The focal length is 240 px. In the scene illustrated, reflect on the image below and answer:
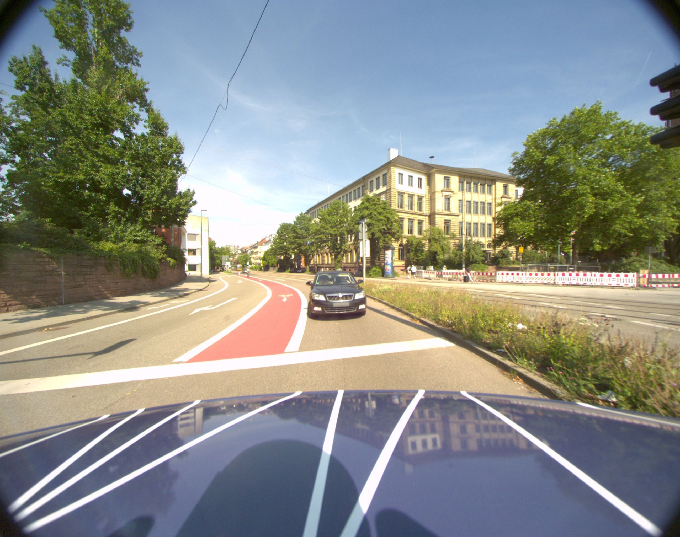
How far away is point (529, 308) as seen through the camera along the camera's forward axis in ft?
30.8

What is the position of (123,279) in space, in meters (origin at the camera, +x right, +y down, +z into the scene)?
(-12.79, 0.47, 14.01)

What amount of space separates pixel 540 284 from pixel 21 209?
4443 cm

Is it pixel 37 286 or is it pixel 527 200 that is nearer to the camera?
pixel 37 286

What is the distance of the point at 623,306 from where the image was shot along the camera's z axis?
9.54 m

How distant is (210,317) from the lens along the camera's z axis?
8748 millimetres

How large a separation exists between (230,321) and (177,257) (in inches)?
1098

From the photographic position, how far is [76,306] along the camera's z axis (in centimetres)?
1118

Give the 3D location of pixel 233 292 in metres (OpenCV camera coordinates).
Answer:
(-8.13, 1.59, 18.07)

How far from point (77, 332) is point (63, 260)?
6.14 m

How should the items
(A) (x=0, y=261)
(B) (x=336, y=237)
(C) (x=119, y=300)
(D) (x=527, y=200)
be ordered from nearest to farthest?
(A) (x=0, y=261) < (C) (x=119, y=300) < (D) (x=527, y=200) < (B) (x=336, y=237)

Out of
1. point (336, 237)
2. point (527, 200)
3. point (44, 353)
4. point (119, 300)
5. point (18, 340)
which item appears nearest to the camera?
point (44, 353)

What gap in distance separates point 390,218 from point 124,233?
28.2 m

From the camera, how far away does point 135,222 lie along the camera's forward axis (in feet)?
70.4

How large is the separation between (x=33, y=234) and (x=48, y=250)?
91 cm

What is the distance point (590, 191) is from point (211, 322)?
3966cm

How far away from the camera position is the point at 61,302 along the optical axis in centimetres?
1062

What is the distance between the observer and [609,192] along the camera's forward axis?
25.3m

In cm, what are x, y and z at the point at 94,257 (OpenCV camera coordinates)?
(-1246, -68, 1204)

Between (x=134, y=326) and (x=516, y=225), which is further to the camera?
(x=516, y=225)

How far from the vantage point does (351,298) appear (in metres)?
6.92

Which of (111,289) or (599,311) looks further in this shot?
(111,289)

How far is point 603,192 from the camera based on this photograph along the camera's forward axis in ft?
85.9
